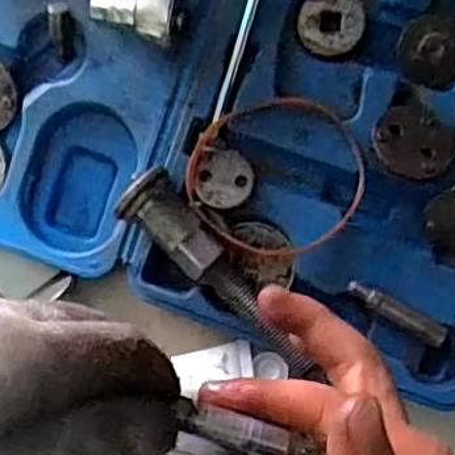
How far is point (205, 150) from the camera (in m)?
0.367
